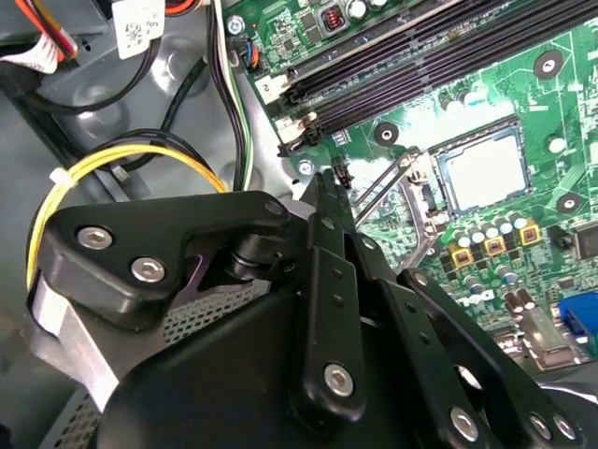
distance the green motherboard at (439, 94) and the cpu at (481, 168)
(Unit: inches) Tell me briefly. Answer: Somewhere around 1.7 inches.
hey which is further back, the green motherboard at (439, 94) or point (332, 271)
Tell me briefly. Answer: The green motherboard at (439, 94), I'd say.
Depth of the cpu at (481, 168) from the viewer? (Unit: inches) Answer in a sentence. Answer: It's roughly 7.2 inches from the lens.
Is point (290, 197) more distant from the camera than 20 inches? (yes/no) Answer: no
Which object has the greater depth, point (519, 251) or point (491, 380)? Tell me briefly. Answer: Farther: point (519, 251)
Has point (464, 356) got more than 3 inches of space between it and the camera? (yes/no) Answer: yes
